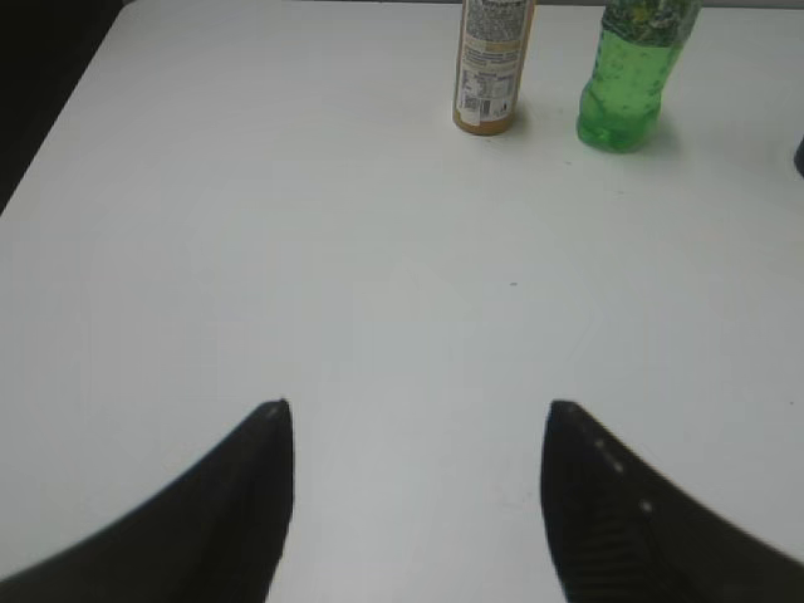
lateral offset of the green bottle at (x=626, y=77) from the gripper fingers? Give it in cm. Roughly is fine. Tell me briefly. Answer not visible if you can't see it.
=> About 16 centimetres to the right, I think.
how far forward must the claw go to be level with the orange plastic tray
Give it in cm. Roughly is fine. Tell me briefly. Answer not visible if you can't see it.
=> not visible
